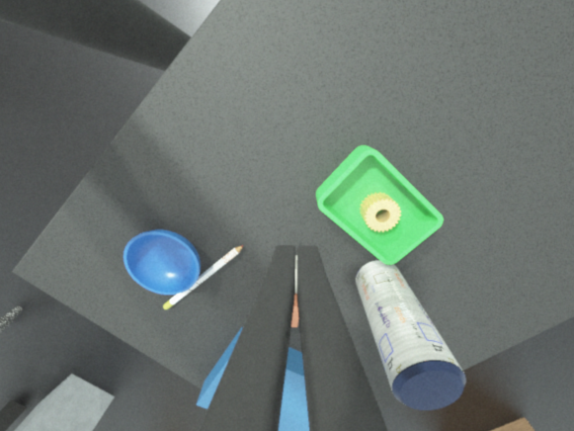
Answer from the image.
Q: Tell me if the gear at [383, 215] is nearer to the camera than 11 cm. Return a boolean.
A: false
Q: Which object, the point at [36, 197] or the can at [408, 340], has more distance to the camera?
A: the point at [36, 197]
Q: Let me check the distance from the bowl at [162, 262] to the pencil at [205, 276]. (Unit: cm)
A: around 5.3 cm
Q: how far is it the gear at [383, 215] to the point at [278, 52]
(Unit: cm)
A: around 18.4 cm
Q: If I drew a straight line from the can at [408, 340] to the tray at [372, 183], how long would it be? (Unit: cm)
A: around 14.5 cm
